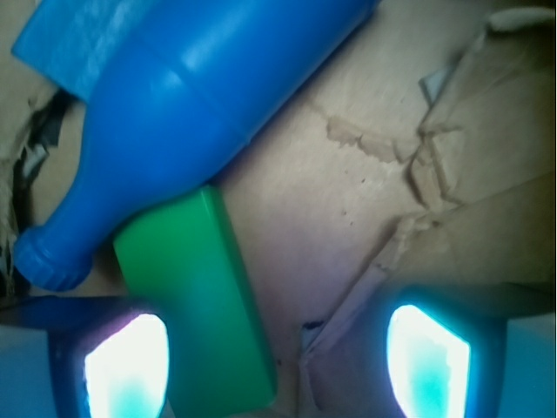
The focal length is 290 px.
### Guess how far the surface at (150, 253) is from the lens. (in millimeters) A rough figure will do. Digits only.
72

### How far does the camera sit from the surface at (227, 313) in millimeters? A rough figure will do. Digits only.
73

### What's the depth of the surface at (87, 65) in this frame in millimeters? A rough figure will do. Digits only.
63

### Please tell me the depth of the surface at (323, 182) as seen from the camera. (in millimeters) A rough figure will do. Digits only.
83

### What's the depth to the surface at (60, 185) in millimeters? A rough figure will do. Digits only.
85

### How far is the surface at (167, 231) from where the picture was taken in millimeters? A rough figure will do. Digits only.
71

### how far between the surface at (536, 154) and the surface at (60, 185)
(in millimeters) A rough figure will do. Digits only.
144

